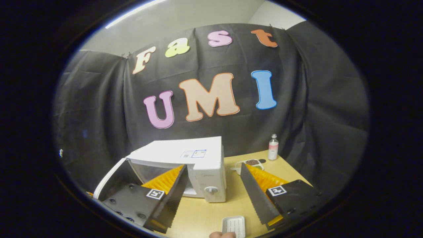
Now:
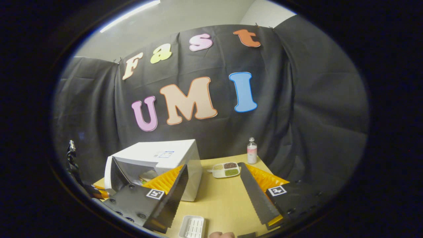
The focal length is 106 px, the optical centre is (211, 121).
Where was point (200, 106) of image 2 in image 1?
[222, 102]
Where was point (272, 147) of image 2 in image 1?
[287, 144]
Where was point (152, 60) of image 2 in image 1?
[167, 54]
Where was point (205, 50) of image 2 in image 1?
[226, 47]
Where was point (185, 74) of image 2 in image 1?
[205, 69]
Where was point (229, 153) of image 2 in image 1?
[249, 150]
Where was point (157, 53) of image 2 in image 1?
[173, 46]
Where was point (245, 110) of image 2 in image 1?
[266, 107]
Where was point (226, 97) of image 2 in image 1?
[248, 94]
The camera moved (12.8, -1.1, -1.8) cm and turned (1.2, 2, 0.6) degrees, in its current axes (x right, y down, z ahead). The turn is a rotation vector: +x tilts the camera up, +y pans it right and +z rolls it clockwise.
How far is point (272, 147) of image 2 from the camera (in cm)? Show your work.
Match in image 1: (287, 144)
Lens distortion: too large to triangulate
Estimated depth: about 76.5 cm
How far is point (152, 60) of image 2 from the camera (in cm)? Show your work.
Match in image 1: (167, 54)
Lens distortion: too large to triangulate
Estimated depth: about 69.8 cm
